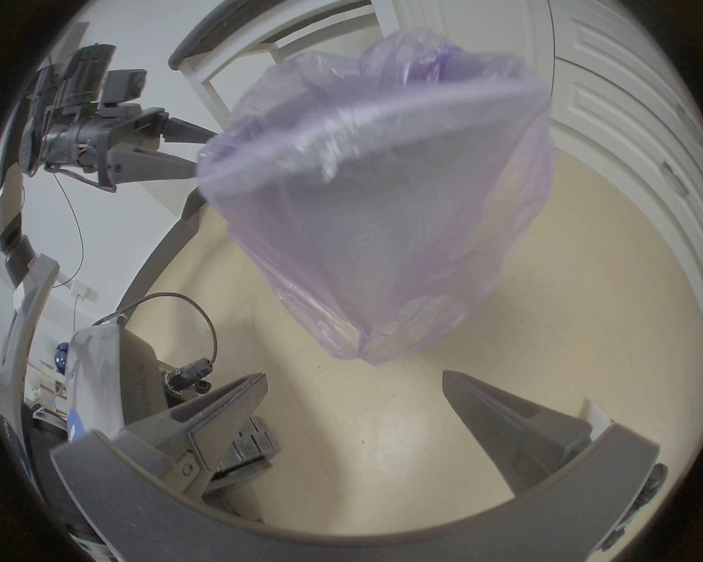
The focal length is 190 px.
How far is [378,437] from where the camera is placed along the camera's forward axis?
0.190 metres

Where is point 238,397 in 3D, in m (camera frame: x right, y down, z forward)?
(-0.046, 0.047, 0.063)

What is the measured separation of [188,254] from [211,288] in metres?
0.340

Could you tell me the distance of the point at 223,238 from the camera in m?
0.513

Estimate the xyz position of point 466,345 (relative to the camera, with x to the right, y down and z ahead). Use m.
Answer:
(0.143, 0.080, 0.209)

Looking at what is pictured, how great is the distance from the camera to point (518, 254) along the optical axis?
232 mm

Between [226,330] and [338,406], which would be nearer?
[338,406]

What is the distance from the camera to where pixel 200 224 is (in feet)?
2.236

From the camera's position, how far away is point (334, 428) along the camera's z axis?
208 mm

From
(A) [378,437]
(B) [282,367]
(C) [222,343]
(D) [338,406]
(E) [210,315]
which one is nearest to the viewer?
(A) [378,437]

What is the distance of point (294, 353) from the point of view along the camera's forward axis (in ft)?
0.898

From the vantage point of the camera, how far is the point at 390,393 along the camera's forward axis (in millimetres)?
212

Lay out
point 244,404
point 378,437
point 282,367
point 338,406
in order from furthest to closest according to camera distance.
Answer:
point 282,367, point 338,406, point 378,437, point 244,404

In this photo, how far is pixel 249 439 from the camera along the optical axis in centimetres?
16.2

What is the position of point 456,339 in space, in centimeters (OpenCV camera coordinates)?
(13.3, 7.3, 21.6)

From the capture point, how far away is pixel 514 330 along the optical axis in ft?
0.637

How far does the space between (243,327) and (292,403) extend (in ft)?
0.567

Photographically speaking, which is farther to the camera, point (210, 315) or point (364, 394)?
point (210, 315)

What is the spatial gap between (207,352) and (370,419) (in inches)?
13.93

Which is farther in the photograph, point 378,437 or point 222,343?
point 222,343

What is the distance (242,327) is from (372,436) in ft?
0.949

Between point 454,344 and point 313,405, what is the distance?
0.665ft

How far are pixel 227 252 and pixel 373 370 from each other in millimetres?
483
